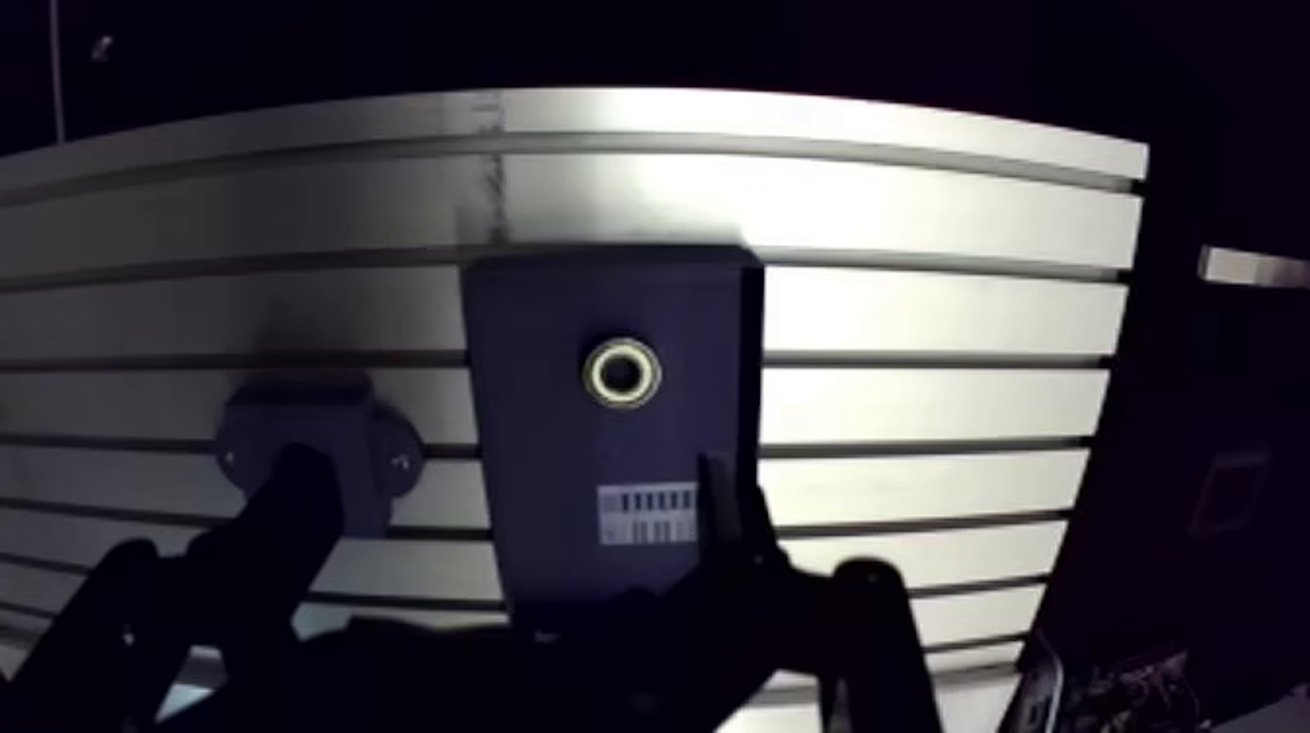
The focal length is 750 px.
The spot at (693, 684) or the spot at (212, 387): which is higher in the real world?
spot at (693, 684)
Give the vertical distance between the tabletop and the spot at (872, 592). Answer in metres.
0.238
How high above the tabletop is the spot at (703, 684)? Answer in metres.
0.249
